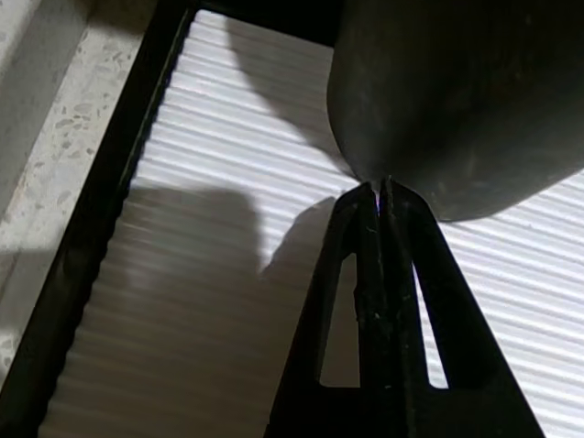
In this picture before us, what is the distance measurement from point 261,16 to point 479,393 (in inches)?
4.88

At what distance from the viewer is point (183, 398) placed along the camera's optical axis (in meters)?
0.133

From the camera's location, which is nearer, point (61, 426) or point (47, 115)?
point (61, 426)

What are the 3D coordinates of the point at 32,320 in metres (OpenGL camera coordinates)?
(-0.057, -0.022, -0.135)

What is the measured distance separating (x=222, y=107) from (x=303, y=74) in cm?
2.4

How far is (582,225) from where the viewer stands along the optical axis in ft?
0.526

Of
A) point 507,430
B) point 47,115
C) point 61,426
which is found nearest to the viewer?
point 507,430

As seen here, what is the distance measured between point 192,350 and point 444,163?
0.226ft

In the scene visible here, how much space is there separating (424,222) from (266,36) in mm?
78

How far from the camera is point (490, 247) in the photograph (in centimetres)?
15.4

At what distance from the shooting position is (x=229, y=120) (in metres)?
0.156

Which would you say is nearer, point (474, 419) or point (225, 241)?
point (474, 419)

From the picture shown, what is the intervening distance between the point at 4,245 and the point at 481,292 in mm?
139

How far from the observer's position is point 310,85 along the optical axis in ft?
0.532

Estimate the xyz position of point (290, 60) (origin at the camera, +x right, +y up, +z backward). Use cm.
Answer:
(0.0, 4.3, -16.4)

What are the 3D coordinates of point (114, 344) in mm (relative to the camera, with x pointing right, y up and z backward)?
(-39, -28, -135)

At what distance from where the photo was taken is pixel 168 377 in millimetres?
134

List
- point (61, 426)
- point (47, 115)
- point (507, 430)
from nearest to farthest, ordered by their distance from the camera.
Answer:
point (507, 430) < point (61, 426) < point (47, 115)

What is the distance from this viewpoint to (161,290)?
14.0 cm

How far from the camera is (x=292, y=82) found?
162 mm

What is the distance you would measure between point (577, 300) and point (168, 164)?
11.1 cm

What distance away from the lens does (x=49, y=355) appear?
0.131 metres

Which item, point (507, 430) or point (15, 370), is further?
point (15, 370)
